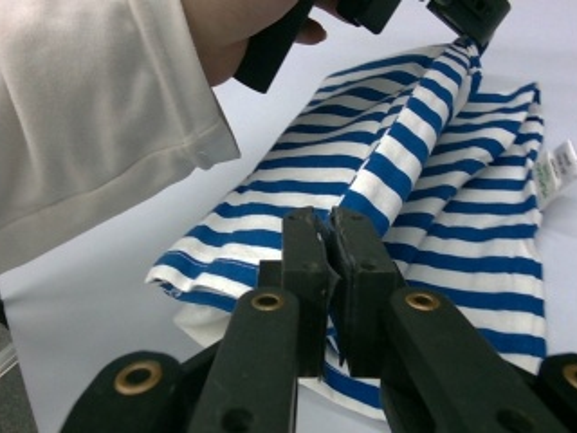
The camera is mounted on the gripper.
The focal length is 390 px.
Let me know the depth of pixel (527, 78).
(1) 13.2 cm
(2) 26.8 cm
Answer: 2
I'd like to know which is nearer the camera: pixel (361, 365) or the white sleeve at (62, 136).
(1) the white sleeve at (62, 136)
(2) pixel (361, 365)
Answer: 2
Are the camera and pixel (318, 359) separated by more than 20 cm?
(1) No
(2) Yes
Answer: 1
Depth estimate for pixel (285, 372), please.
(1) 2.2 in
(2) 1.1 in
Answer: 1
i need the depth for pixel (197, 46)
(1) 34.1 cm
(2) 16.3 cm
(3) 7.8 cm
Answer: 2
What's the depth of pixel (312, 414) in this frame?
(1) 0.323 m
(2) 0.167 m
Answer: 2
